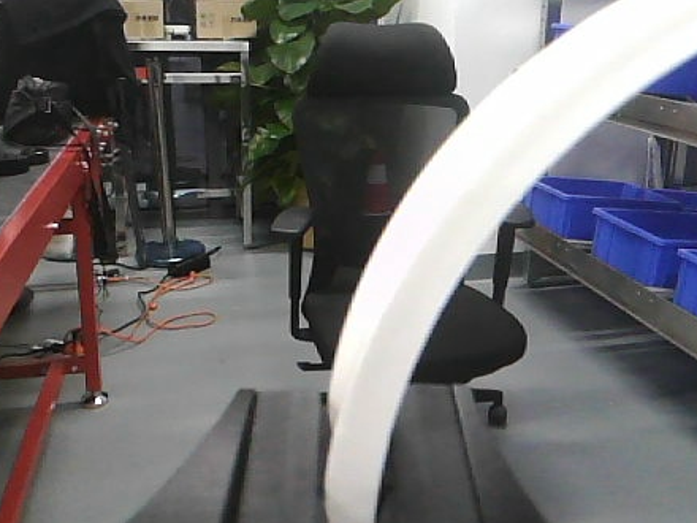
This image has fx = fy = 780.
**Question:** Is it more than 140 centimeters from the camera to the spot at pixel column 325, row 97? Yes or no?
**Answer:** Yes

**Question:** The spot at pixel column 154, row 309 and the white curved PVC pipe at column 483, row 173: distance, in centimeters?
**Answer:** approx 292.7 centimeters

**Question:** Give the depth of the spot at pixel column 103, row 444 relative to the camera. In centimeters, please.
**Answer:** It's roughly 210.2 centimeters from the lens.

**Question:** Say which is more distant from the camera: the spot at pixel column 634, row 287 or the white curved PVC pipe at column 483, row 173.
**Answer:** The spot at pixel column 634, row 287.

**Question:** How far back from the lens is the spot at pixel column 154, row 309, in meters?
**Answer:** The depth is 2.907 meters.

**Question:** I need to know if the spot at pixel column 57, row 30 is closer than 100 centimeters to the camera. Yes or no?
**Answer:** No

